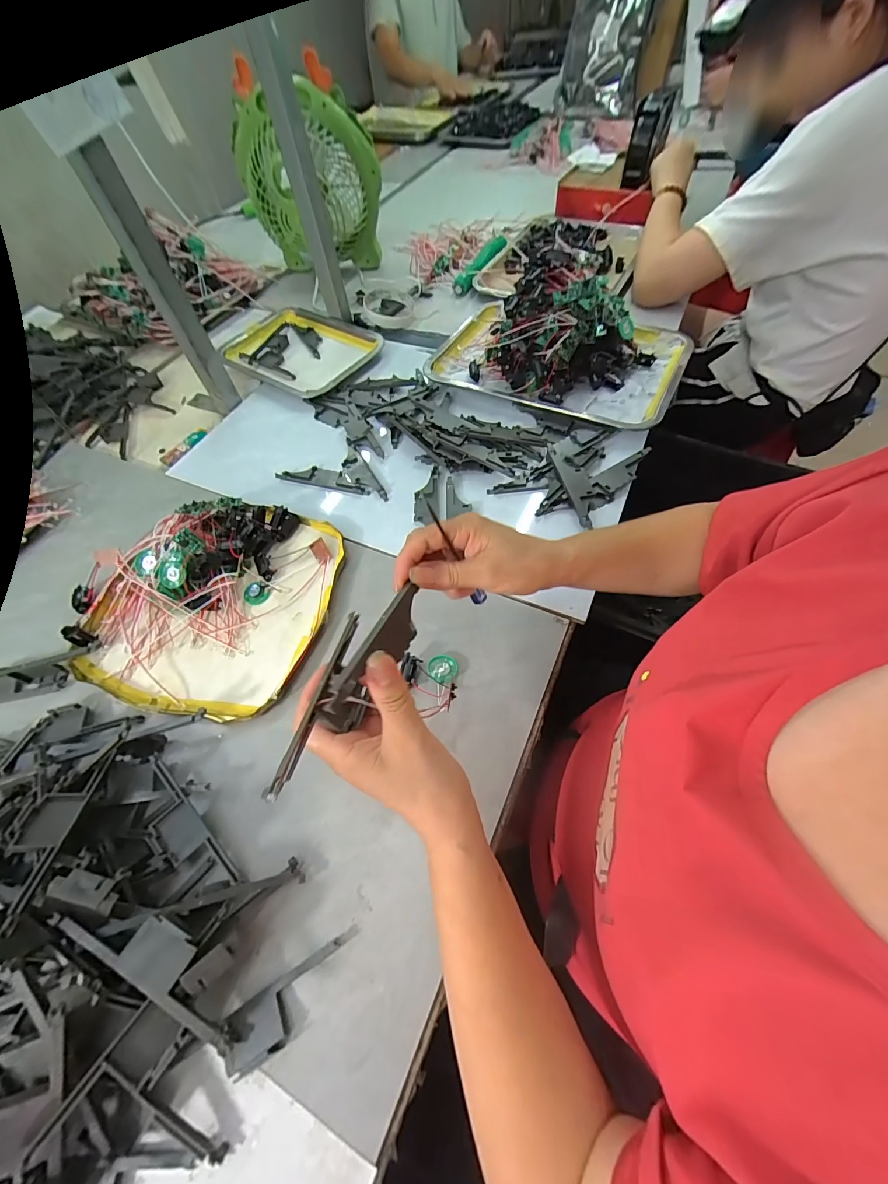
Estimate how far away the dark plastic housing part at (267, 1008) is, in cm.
28.5
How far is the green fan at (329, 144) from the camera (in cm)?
72.4
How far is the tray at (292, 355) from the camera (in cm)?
70.0
